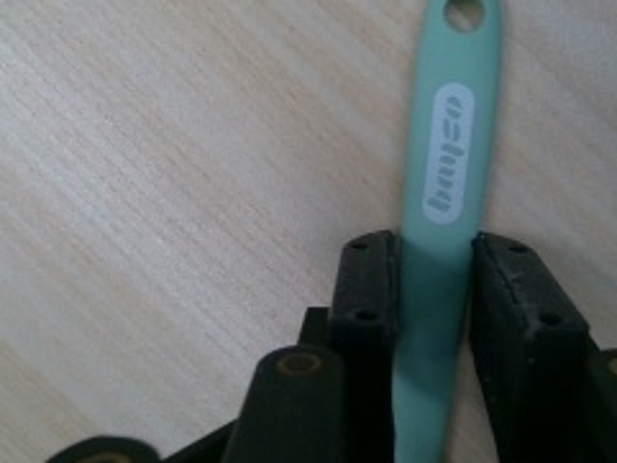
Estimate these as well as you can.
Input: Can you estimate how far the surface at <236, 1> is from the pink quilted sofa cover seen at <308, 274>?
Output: no pink quilted sofa cover in this image
Input: Could you estimate how far the surface at <129, 392> is from the camera?
Output: 122 mm
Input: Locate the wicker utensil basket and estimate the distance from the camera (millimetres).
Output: not found
Input: At which pixel can you see a green handle, and how far away, in millimetres?
Output: <451, 144>, 101 mm
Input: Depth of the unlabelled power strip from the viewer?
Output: not in view
Input: In the actual world, the surface at <436, 129> is how far from the surface at <198, 136>?
Output: 46 mm
